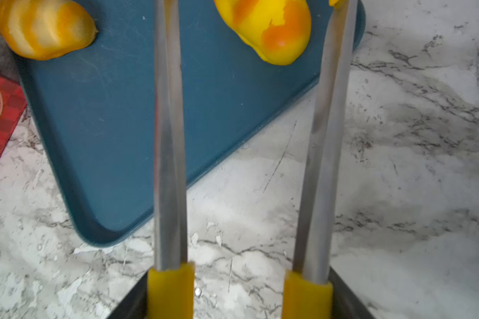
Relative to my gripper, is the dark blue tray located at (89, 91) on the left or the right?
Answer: Left.
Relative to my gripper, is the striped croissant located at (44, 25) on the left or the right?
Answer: Left.
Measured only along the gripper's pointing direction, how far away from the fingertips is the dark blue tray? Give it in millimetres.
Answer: 157 mm.
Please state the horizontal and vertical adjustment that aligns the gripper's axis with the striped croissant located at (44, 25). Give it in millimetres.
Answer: Left: 173 mm and up: 83 mm.
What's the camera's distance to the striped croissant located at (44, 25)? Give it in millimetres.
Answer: 208 mm.
